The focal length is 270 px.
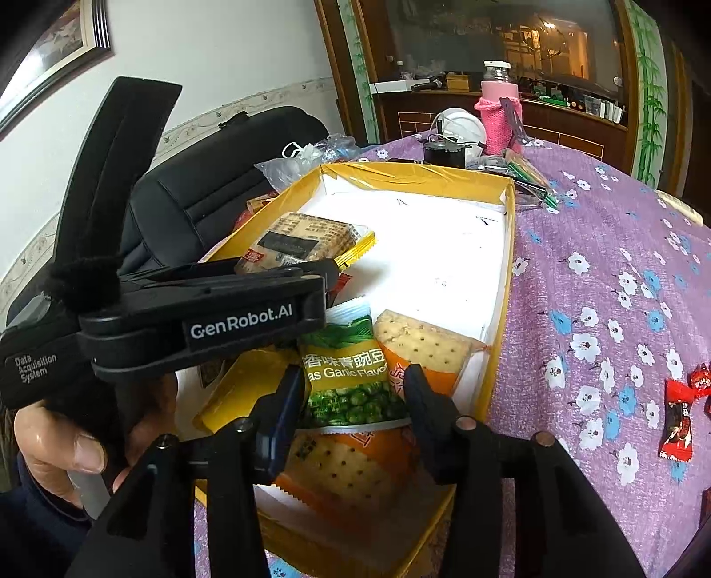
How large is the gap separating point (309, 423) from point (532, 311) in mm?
156

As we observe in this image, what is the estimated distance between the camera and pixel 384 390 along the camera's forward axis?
12.4cm

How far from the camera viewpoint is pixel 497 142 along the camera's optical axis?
0.369 meters

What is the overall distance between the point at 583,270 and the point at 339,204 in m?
0.273

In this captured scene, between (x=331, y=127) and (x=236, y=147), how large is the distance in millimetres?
806

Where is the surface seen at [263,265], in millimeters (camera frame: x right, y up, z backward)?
(-61, 23, -176)

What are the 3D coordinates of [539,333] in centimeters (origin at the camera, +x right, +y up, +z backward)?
(11.5, -2.1, -14.1)

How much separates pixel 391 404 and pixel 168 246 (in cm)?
103.6

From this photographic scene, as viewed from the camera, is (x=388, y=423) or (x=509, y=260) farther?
(x=509, y=260)

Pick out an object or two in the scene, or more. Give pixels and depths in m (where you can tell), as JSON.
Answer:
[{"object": "box", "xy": [499, 311]}, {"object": "purple flowered tablecloth", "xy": [599, 276]}, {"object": "green pea snack bag", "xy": [350, 373], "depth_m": 0.128}]

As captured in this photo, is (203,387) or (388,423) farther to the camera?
(203,387)

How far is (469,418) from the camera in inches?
2.99

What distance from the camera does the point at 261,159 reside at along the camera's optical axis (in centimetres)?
105.0

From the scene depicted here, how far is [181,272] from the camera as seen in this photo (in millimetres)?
142

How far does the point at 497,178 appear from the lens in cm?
22.3

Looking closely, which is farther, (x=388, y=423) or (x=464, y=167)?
(x=464, y=167)

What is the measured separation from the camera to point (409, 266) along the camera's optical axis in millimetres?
218

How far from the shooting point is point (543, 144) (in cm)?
41.2
